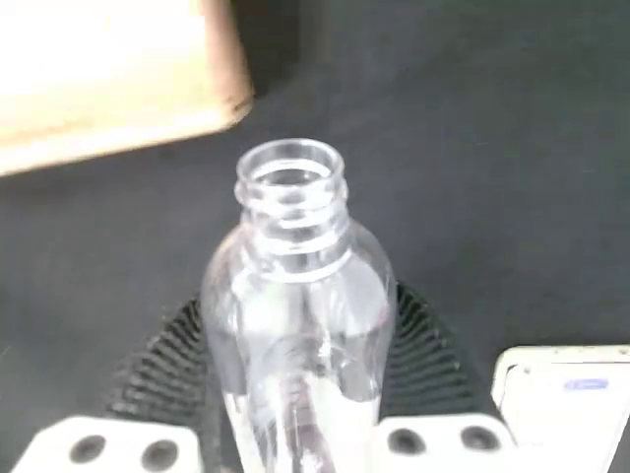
Report the depth value at the cardboard box at column 119, row 69. Answer: 17.9 centimetres
Do you think pixel column 590, row 164 or pixel column 403, row 394 is closer to the camera? Answer: pixel column 403, row 394
Which is further off, pixel column 588, row 406 or pixel column 442, row 125? Answer: pixel column 588, row 406
need distance pixel column 590, row 164 to the cardboard box at column 119, row 69 Answer: 20.1 centimetres
In terms of depth, which comes first from the camera: pixel column 65, row 400 or pixel column 51, row 142? Answer: pixel column 51, row 142
How far off is pixel column 578, row 56 from whoever took this picture? Answer: 17.7 centimetres
